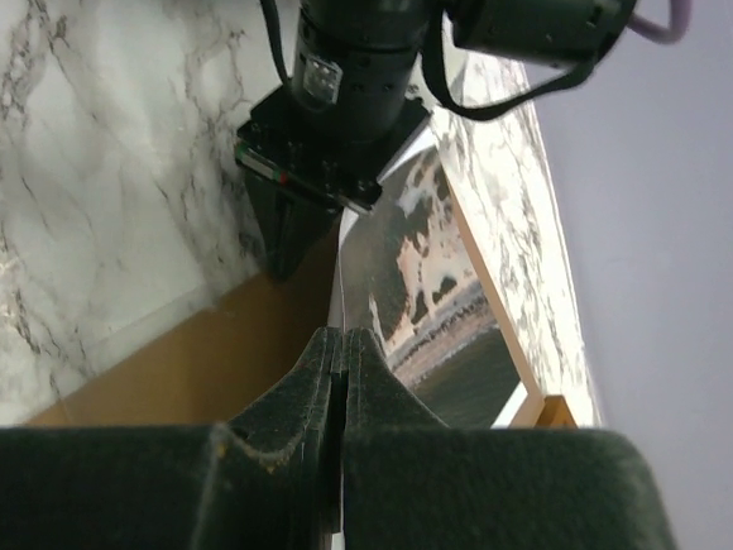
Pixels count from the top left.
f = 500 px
Q1. which is nearer, the spot at pixel 33,415 or the spot at pixel 116,309
A1. spot at pixel 33,415

Q2. Seen from the camera, which is farther off, the spot at pixel 612,540 or the spot at pixel 215,213?
A2. spot at pixel 215,213

Q3. Which of the two, the spot at pixel 565,338 or the spot at pixel 257,201, is further from the camera?
A3. spot at pixel 565,338

